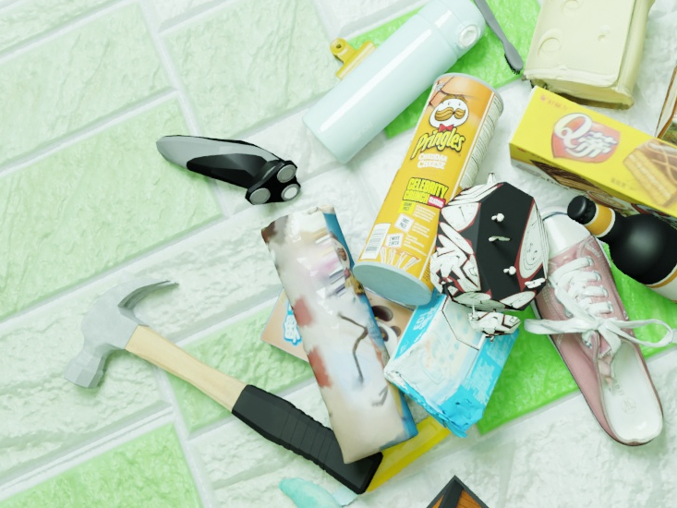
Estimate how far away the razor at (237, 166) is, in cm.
87.2
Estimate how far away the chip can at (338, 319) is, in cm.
77.9
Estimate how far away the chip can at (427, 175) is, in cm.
80.1
